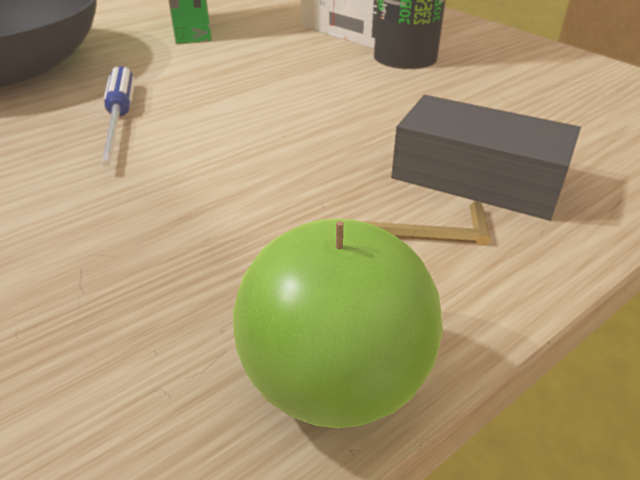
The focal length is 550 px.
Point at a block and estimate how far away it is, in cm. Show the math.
Position in the image: (484, 154)
Opposite edges: (396, 128), (566, 174)
Apparent size = √((566 - 396)² + (174 - 128)²) = 176 px
Real size ≈ 9.9 cm
Distance = focal length × real size / apparent size = 550 × 9.9 / 176 = 30.9 cm
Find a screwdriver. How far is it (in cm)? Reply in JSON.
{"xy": [116, 105], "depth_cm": 40.8}
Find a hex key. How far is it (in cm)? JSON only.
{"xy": [443, 232], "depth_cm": 30.0}
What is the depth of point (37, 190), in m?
0.343
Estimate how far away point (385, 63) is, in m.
0.498
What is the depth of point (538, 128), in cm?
32.8
